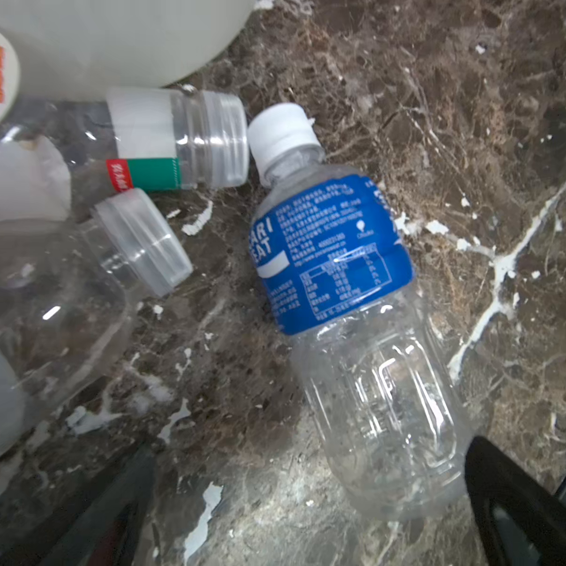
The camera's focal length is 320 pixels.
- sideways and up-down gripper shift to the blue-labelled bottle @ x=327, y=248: Right: 9 mm, then up: 43 mm
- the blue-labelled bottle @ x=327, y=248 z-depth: 115 mm
